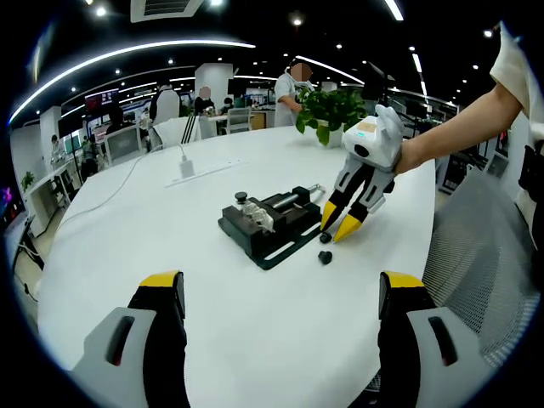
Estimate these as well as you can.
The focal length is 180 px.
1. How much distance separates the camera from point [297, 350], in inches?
4.9
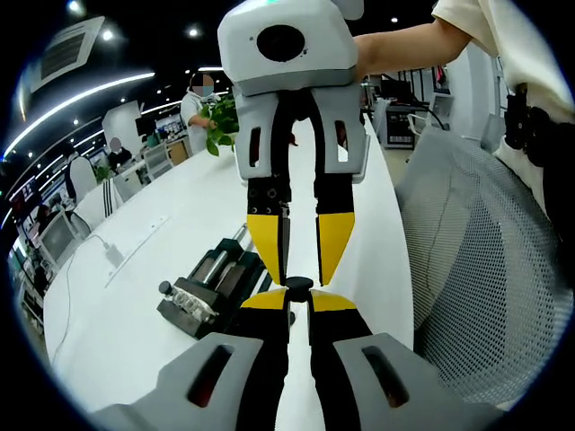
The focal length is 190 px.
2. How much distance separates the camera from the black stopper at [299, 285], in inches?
4.6
